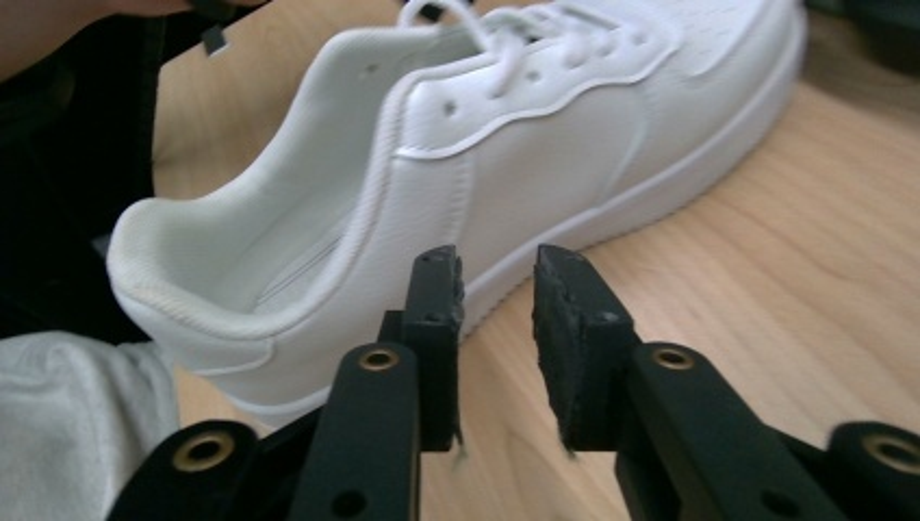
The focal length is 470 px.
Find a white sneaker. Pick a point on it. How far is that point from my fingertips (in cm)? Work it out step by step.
Where the fingertips would meet: at (496, 287), depth ≈ 11.2 cm
White sneaker: at (508, 131), depth ≈ 13.1 cm
Ahead = object depth − fingertip depth = 13.1 − 11.2 = 1.9 cm
Right of the fingertips ≈ 0.5 cm
Down from the fingertips ≈ -4.2 cm
Total distance = √(ahead² + right² + down²) = √(1.9² + 0.5² + (-4.2)²) = 4.6 cm
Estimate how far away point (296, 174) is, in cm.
17.3
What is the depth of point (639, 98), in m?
0.153
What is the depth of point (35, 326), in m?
0.306
